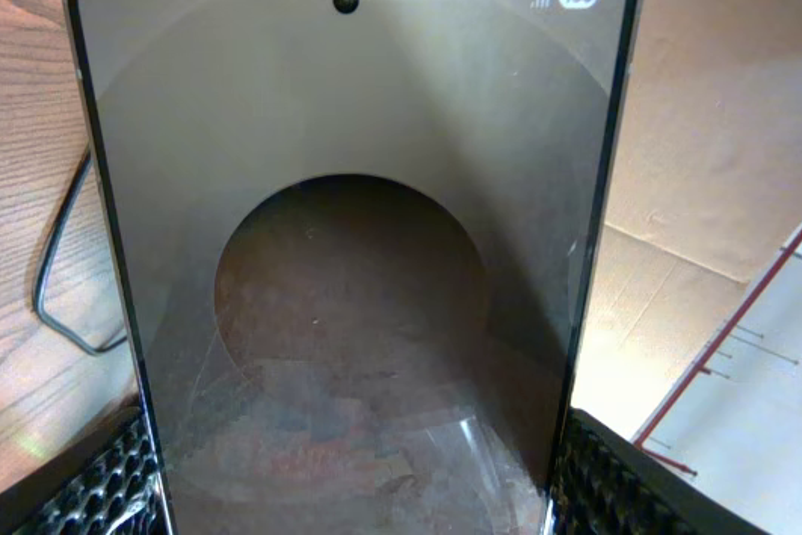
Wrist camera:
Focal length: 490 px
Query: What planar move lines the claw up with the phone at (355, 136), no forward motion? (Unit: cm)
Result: 0.1 cm right, 5.7 cm up
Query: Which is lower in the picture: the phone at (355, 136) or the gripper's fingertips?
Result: the gripper's fingertips
